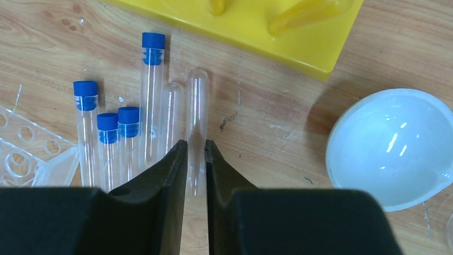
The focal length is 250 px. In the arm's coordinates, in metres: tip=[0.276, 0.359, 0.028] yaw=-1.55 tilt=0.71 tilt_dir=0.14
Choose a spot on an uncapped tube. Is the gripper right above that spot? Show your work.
Uncapped tube: at (196, 98)
Spot straight below the gripper: (197, 144)
Error right in the image: about 0.000 m
Error up in the image: about 0.028 m
Image right, in the arm's axes = (cos(yaw), sin(yaw)) = (cos(-1.55), sin(-1.55)) = (0.021, -1.000)
Image up, in the arm's axes = (-sin(yaw), cos(yaw)) = (1.000, 0.021)
Move = error right * image right + error up * image up = 0.000 * (0.021, -1.000) + 0.028 * (1.000, 0.021) = (0.028, 0.001) m
Goal = tip + move = (0.276, 0.359) + (0.028, 0.001) = (0.304, 0.360) m
Distance to move = sqrt(0.028^2 + 0.001^2) = 0.028 m
Lined up (within 0.02 m)? 0.028 >= 0.02, so no
